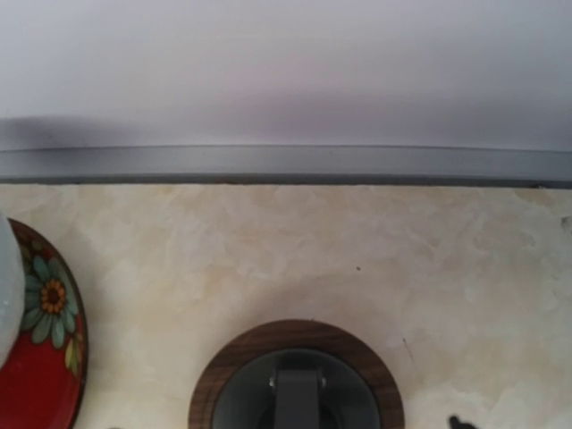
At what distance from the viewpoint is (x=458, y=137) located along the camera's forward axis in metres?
0.259

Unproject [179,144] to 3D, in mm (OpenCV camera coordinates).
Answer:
(-63, -43, 275)

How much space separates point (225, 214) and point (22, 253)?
11.3 centimetres

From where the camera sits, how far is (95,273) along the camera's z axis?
0.763ft

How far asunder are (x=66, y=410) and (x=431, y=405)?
16.9 cm

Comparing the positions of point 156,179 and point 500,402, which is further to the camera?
point 156,179

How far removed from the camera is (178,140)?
0.272 m

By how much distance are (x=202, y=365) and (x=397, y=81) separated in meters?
0.168

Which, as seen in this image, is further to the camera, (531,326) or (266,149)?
(266,149)

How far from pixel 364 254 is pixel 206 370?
0.323 ft

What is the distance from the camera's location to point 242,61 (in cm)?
21.0

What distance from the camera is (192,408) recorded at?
0.183 meters

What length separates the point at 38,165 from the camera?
27.4 centimetres

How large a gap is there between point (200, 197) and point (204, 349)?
82mm

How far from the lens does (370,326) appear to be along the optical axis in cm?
21.6

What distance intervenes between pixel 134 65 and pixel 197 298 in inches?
4.74

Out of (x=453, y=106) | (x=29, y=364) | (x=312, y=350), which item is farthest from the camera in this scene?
(x=453, y=106)

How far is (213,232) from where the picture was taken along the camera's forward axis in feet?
0.786

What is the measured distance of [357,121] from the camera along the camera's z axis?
25.1 cm

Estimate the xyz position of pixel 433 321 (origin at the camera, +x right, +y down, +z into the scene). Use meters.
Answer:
(0.075, 0.053, 0.216)

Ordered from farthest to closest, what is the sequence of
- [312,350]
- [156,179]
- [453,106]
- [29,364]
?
1. [156,179]
2. [453,106]
3. [29,364]
4. [312,350]

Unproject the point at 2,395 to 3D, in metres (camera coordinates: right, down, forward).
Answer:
(-0.141, 0.091, 0.199)
